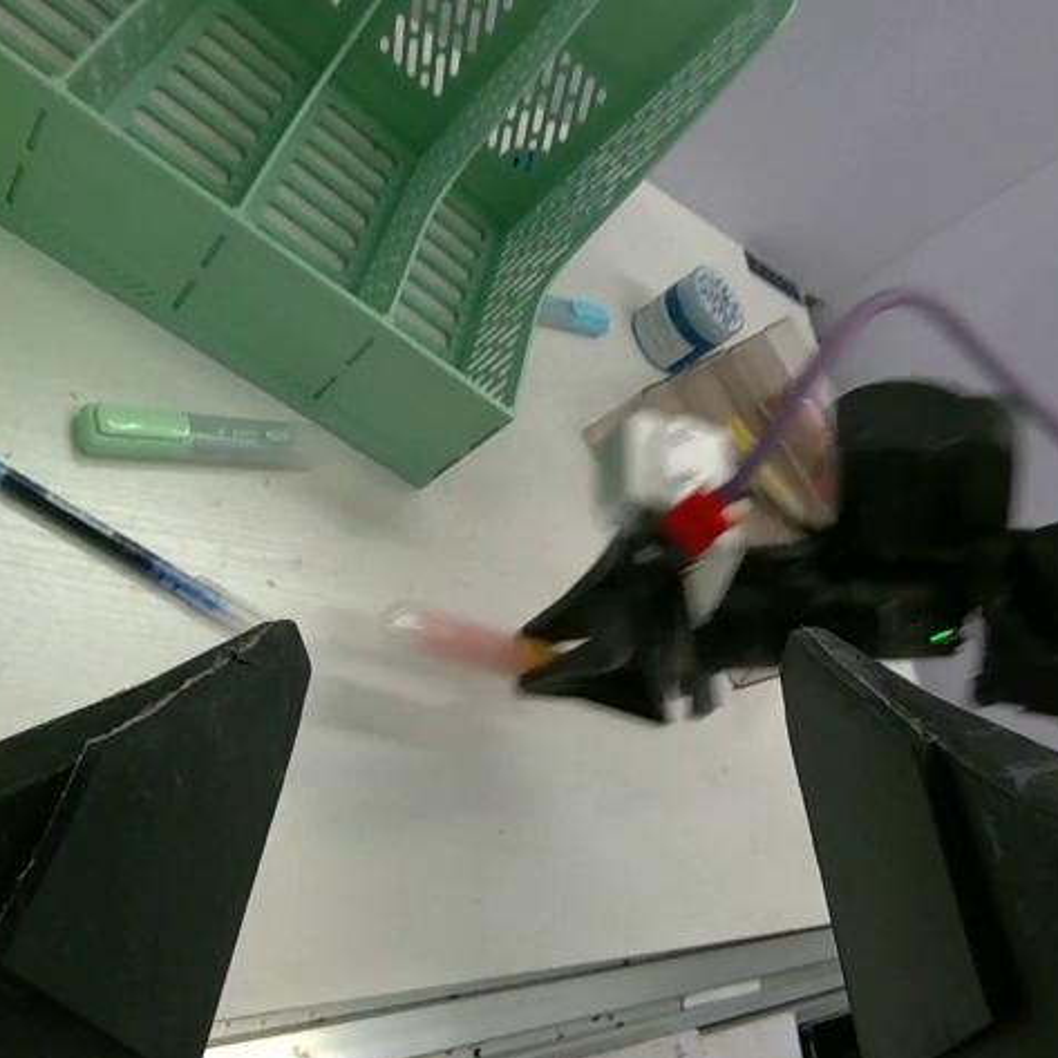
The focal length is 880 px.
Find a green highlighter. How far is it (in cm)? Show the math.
Pixel: (137, 435)
Endpoints: (74, 428), (308, 447)
Size in pixels = sqrt((308 - 74)**2 + (447 - 428)**2) = 235 px
True size ~ 11.5 cm
Depth = focal length * true size / size in pixels = 880 * 11.5 / 235 = 43.1 cm
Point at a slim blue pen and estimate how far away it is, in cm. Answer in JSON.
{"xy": [209, 598], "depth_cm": 39.9}
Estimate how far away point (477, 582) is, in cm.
52.1
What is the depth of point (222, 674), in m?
0.117
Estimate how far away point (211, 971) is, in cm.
11.4
